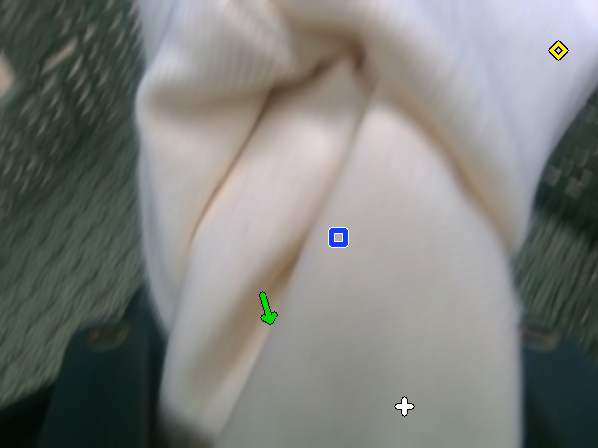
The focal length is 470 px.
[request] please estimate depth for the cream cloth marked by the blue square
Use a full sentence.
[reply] Along the camera's viewing axis, the cream cloth marked by the blue square is 6.1 cm out.
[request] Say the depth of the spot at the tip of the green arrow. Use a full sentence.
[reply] Relative to the camera, the spot at the tip of the green arrow sits at a depth of 6.7 cm.
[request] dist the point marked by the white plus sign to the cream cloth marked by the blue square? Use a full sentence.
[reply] A straight line from the point marked by the white plus sign to the cream cloth marked by the blue square would be 2.3 cm long.
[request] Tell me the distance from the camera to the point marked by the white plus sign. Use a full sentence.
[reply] The estimated depth of the point marked by the white plus sign from the camera is 6.0 cm.
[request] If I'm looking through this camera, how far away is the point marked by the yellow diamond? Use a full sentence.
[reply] Relative to the camera, the point marked by the yellow diamond sits at a depth of 7.2 cm.
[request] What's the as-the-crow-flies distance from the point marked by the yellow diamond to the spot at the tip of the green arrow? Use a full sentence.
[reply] The straight-line distance between the point marked by the yellow diamond and the spot at the tip of the green arrow is 5.8 cm.
